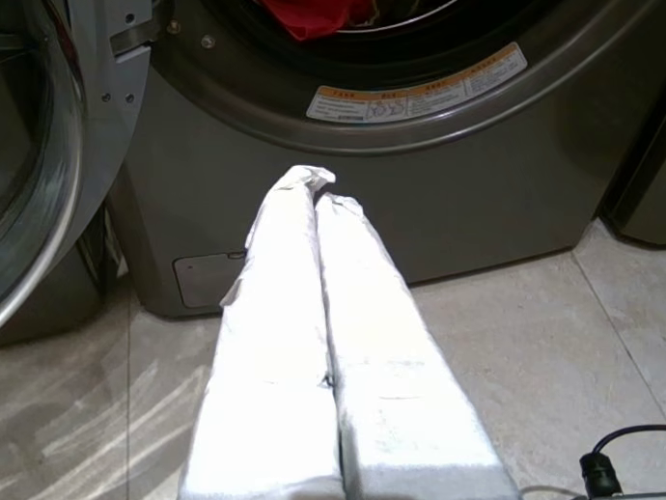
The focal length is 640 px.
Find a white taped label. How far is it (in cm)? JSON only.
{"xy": [338, 104], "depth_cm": 66.3}
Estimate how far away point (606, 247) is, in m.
0.92
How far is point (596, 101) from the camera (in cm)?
68.9
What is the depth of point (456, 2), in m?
0.69
